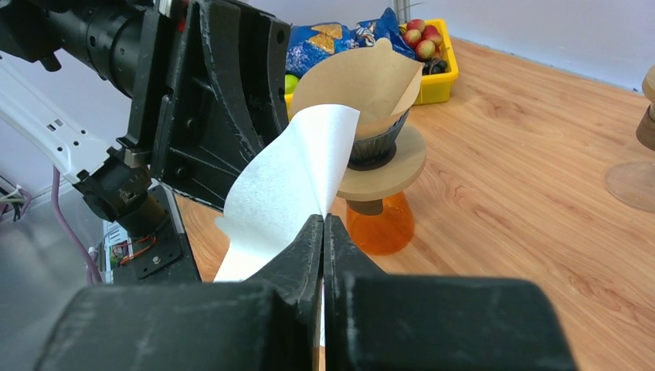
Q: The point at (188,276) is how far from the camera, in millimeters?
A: 463
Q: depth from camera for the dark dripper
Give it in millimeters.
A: 312
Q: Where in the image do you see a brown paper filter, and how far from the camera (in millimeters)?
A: (359,81), 320 mm
